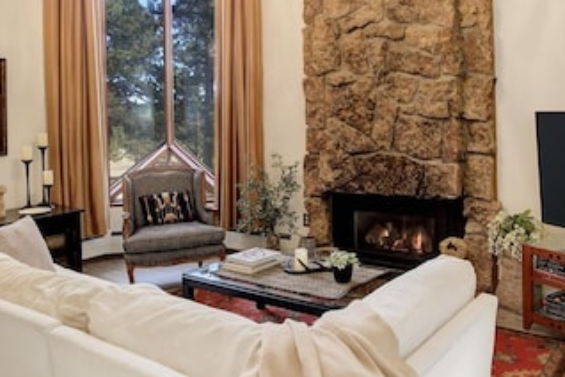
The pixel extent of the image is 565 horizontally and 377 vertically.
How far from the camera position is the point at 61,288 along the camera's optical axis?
199 centimetres

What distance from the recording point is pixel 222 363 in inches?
59.3

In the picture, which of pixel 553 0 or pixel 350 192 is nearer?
pixel 553 0

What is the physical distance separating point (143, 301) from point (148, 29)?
4.44 metres

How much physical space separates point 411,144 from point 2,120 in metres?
3.30

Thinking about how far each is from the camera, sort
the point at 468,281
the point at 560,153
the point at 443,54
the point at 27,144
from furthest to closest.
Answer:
the point at 27,144, the point at 443,54, the point at 560,153, the point at 468,281

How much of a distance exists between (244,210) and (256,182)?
27 cm

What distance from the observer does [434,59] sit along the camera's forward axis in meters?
4.23

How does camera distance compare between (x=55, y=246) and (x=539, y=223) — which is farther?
(x=55, y=246)

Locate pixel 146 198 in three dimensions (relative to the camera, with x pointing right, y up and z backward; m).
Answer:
(-1.12, -0.06, -4.95)

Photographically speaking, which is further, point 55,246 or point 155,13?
point 155,13

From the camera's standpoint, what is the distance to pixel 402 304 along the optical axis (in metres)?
1.67

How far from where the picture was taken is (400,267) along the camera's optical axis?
4.63 meters

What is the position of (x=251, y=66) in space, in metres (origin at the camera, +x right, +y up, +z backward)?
(-0.29, 1.15, -5.39)

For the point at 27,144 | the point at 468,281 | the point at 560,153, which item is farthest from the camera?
the point at 27,144

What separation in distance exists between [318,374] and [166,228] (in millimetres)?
3601

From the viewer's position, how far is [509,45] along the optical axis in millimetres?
4045

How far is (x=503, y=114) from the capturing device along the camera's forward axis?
13.6 ft

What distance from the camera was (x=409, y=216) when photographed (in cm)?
465

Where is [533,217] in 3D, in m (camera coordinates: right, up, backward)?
(1.74, -0.19, -4.02)

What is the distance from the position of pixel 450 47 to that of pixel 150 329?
10.7 ft

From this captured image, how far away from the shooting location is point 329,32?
477cm

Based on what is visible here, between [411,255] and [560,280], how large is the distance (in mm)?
1374
